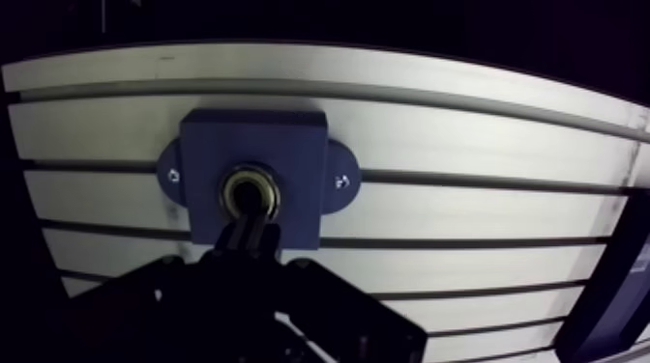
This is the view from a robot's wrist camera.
### camera to point (84, 54) distance pls
A. 10.1 inches
B. 14.9 inches
C. 6.8 inches
C

### Compared to point (603, 160), how much farther from the lens is point (466, 297)?
A. 2.2 inches
B. 4.7 inches
C. 1.0 inches
A

### What distance is point (401, 140) from the camera at?
A. 3.8 inches
B. 2.6 inches
C. 5.6 inches
D. 8.3 inches
D

### Need depth of point (244, 144) from the camera.
A. 7.1 inches
B. 11.3 inches
A

### What distance separates point (339, 228) from the camera?
A. 9.3 inches
B. 33.7 inches
C. 4.9 inches
D. 17.7 inches
A

### Estimate the camera's range to point (246, 64).
A. 7.3 inches
B. 4.7 inches
C. 11.4 inches
A

